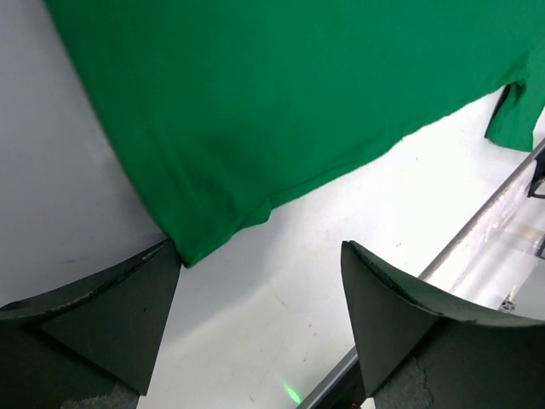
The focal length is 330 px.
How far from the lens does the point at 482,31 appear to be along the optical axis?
9.97 inches

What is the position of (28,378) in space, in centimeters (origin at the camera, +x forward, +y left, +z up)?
(6.1, 4.5, -3.2)

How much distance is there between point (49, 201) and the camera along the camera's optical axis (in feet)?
0.367

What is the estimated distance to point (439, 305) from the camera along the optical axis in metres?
0.077

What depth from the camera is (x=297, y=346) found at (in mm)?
256

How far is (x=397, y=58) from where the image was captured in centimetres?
19.6

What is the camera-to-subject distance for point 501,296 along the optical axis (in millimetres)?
808

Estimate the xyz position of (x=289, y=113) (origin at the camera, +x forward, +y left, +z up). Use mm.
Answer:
(162, -9, 45)

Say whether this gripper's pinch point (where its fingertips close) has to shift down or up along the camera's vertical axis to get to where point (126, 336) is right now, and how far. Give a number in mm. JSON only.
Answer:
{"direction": "down", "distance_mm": 21}

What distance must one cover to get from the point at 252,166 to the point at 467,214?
1.165ft

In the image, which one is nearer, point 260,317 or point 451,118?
point 260,317

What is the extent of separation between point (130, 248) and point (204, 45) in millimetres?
86

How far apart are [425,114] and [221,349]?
0.705 feet

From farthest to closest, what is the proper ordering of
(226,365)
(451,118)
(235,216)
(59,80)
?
(451,118) → (226,365) → (235,216) → (59,80)

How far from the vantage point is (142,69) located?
0.376 feet

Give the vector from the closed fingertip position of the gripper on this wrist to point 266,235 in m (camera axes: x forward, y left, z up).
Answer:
(0.038, -0.004, 0.001)

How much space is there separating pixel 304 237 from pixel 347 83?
3.67 inches

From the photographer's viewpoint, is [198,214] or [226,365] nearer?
[198,214]

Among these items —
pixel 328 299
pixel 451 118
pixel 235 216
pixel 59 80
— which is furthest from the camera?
pixel 451 118

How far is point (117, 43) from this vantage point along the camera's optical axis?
0.107 metres

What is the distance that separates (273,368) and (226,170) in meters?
0.167

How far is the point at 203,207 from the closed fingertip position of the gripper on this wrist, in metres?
0.030

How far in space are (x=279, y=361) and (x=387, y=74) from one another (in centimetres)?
21.0

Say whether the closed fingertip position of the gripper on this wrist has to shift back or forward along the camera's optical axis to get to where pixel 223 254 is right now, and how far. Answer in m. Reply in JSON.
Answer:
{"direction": "forward", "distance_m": 0.023}

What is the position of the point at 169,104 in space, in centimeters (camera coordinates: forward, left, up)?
(12.5, 3.8, 3.8)

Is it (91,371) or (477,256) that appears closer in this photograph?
(91,371)

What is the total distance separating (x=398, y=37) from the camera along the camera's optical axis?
0.622ft
